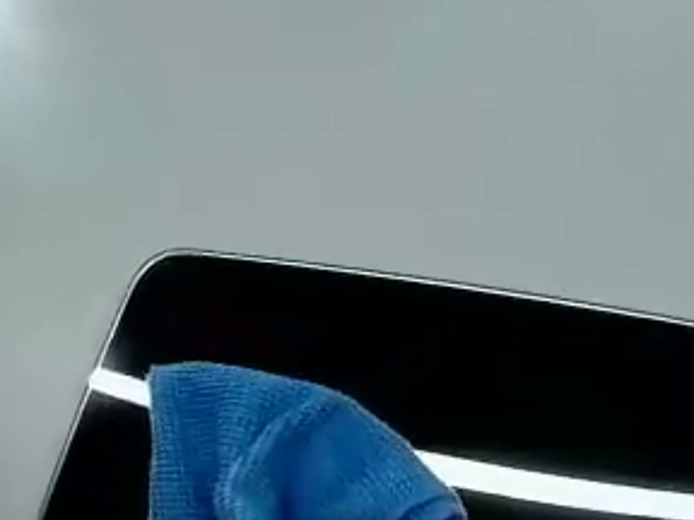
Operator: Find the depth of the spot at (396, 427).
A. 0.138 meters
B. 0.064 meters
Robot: A
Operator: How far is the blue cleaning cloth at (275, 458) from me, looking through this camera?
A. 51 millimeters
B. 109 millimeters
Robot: B
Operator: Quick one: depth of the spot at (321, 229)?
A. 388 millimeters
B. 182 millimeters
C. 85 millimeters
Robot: B
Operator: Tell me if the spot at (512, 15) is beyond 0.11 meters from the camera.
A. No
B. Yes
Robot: B
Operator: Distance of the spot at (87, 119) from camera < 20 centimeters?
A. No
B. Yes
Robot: A
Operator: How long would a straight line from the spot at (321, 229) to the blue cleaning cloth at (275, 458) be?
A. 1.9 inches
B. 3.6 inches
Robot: B
